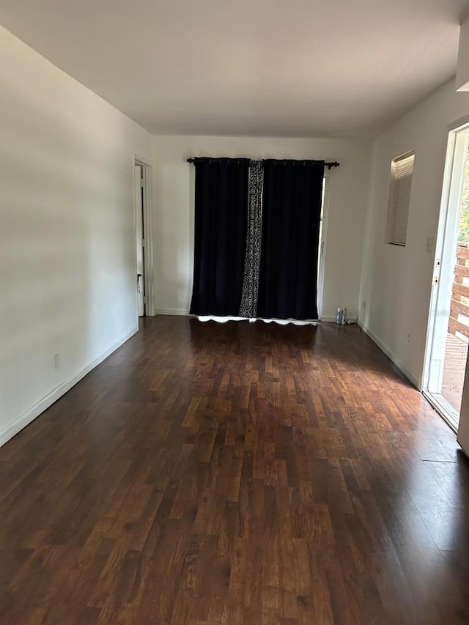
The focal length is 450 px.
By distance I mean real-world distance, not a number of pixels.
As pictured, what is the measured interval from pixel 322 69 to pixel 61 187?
2.05 m

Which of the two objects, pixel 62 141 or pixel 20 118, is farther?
pixel 62 141

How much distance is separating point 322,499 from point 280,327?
372 centimetres

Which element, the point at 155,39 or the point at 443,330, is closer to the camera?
the point at 155,39

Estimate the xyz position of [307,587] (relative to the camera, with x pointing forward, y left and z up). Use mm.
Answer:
(1723, -278, -1051)

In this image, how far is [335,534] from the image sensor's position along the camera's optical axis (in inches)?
79.5

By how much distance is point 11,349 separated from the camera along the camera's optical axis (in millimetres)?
2785

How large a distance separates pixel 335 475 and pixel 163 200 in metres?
4.66

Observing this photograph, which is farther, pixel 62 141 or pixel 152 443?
pixel 62 141

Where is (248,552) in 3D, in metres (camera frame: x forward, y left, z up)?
(1.90, -0.06, -1.01)

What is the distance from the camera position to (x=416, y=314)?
3861 mm

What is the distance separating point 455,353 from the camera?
3721mm

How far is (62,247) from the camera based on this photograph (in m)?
3.43

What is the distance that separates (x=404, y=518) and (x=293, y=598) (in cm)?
75

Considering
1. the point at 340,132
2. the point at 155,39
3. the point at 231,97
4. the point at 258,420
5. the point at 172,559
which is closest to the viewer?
the point at 172,559

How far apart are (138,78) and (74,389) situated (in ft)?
8.08

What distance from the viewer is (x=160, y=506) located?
7.15 feet

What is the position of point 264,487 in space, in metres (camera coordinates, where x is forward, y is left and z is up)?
(2.36, -0.16, -0.92)

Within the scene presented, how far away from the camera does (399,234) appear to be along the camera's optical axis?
4.78 metres

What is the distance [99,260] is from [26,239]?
129 centimetres

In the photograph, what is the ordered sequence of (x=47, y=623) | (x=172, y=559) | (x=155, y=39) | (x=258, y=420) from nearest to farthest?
(x=47, y=623) < (x=172, y=559) < (x=155, y=39) < (x=258, y=420)

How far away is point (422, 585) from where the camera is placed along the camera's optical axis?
5.74 feet

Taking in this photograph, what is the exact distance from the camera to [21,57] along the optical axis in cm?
275
